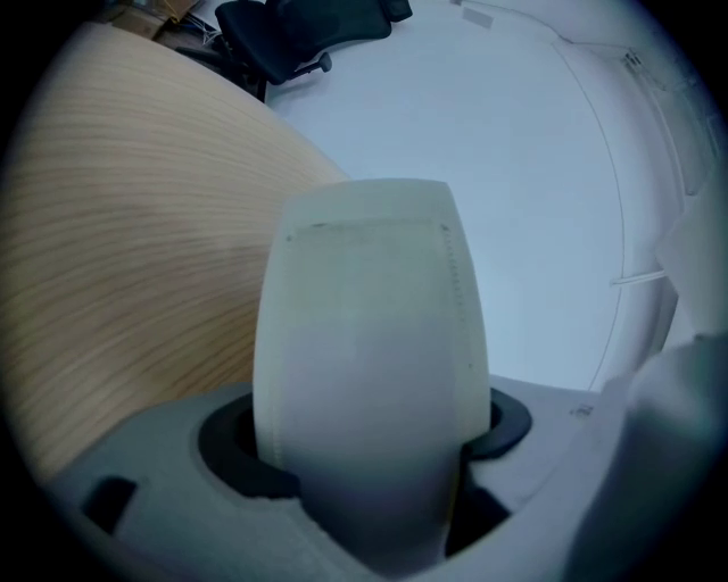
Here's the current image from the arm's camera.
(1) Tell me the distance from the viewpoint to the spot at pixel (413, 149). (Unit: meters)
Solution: 0.654 meters
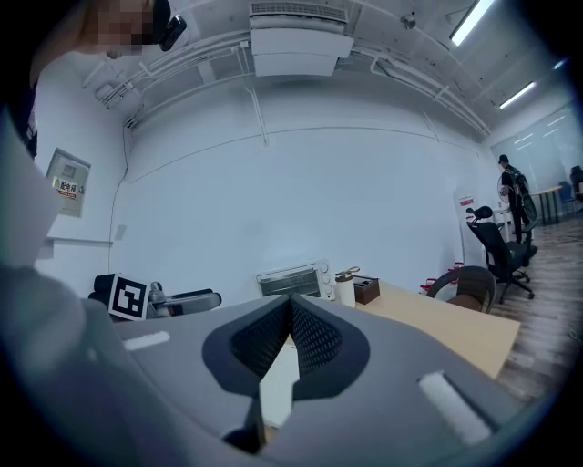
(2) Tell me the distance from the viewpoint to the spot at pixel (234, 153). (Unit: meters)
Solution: 1.101 meters
